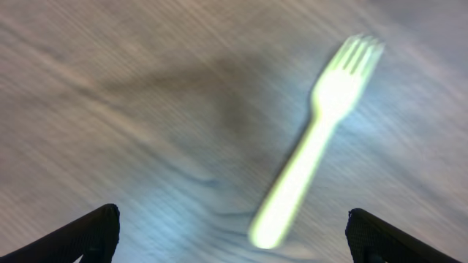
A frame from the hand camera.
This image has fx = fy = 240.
The planar move that aligns the end effector with the pale yellow fork located at (341, 82) is 3 inches right and 1 inch up.
The fingertips would draw even with the pale yellow fork located at (341, 82) after a forward move of 3 inches.
